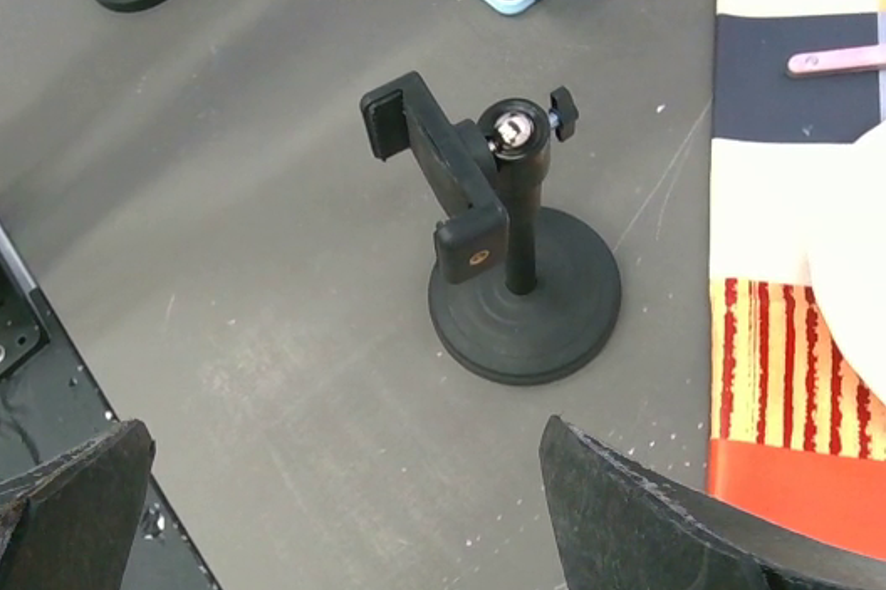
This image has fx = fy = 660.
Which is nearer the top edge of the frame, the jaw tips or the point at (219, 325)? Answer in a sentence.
The point at (219, 325) is nearer the top of the frame than the jaw tips.

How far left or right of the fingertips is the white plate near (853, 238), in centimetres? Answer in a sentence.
Centering the tool tip on the white plate near (853, 238) calls for a sideways translation of 25.5 cm to the right.

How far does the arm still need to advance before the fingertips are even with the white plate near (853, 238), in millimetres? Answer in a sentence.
The approach-axis offset between the TCP and the white plate near (853, 238) is 174 mm.

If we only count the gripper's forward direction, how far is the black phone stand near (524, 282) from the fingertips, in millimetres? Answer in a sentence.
Moving straight along its axis, the tool tip reaches the level of the black phone stand near (524, 282) after 185 mm.

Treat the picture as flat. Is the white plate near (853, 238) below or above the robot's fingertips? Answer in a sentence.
The white plate near (853, 238) appears above the robot's fingertips in the picture.

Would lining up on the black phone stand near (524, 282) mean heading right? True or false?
true

